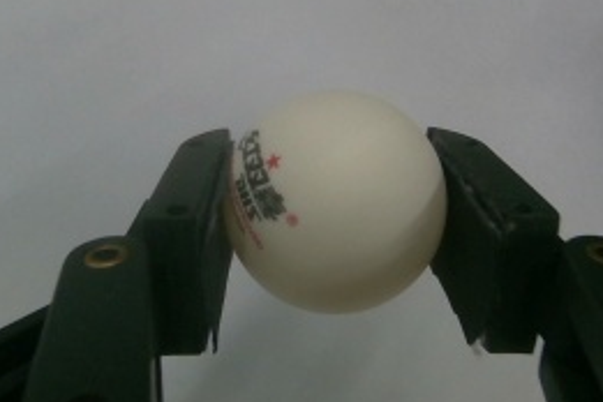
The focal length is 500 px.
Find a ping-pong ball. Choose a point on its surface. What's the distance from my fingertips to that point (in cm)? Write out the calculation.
Where the fingertips would meet: at (322, 172), depth ≈ 11.4 cm
Ping-pong ball: at (336, 202), depth ≈ 6.6 cm
Forward = object depth − fingertip depth = 6.6 − 11.4 = -4.8 cm
Right of the fingertips ≈ -0.2 cm
Down from the fingertips ≈ 0.1 cm
Distance = √(forward² + right² + down²) = √((-4.8)² + (-0.2)² + 0.1²) = 4.8 cm
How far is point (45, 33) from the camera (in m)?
0.19
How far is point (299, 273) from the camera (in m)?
0.07
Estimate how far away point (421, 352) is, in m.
0.16
